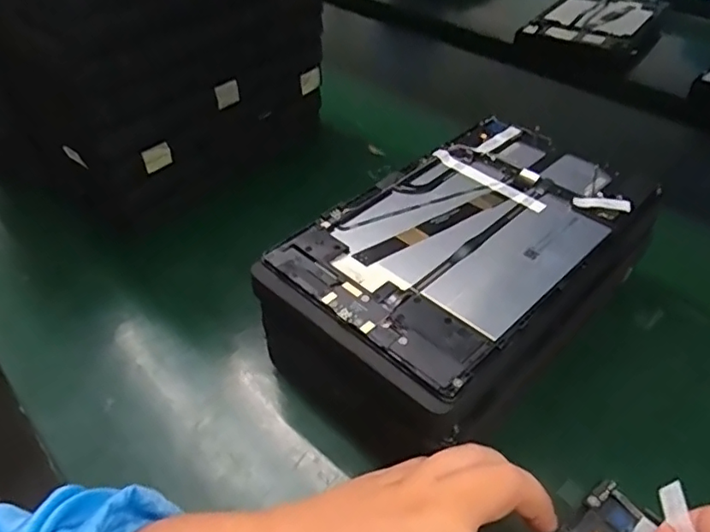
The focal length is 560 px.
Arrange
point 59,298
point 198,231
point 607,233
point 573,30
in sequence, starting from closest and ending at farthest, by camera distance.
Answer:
point 607,233 → point 59,298 → point 198,231 → point 573,30

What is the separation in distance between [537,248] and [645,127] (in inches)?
32.31

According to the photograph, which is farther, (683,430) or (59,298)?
(59,298)

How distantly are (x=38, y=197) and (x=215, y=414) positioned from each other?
293mm

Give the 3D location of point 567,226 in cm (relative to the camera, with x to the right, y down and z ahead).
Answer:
(13.9, -2.6, 36.7)

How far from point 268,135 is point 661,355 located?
15.35 inches

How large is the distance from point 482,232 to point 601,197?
0.090m

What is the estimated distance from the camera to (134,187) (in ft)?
1.571

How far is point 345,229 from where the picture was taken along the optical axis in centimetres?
37.1

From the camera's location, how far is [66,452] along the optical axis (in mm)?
348

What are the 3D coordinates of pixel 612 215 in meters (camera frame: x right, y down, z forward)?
(0.168, -0.033, 0.368)

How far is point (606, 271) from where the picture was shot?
362 millimetres

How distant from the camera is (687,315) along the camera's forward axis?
413 millimetres

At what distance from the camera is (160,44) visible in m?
0.447

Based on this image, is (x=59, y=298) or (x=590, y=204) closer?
(x=590, y=204)

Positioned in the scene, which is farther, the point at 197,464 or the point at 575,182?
the point at 575,182

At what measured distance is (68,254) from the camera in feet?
1.542

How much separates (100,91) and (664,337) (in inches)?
19.57

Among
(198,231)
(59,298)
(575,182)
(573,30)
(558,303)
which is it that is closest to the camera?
(558,303)

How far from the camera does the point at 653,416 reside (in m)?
0.354

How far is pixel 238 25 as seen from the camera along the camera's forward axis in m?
0.482

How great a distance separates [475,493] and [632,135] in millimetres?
983

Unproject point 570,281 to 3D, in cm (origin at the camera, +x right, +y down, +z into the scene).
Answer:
(12.6, 0.9, 32.9)
